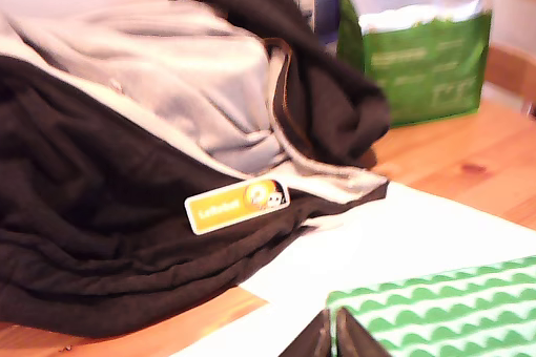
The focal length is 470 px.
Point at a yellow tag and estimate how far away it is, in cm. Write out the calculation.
Location: (215, 209)
Endpoints: (189, 217), (284, 188)
Size in the image = sqrt((284 - 189)**2 + (217 - 188)**2) = 99 px
Real size ~ 9.7 cm
Depth = focal length * real size / size in the image = 470 * 9.7 / 99 = 46.1 cm
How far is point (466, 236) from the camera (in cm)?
45.0
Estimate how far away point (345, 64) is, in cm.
52.2
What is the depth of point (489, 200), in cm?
49.5
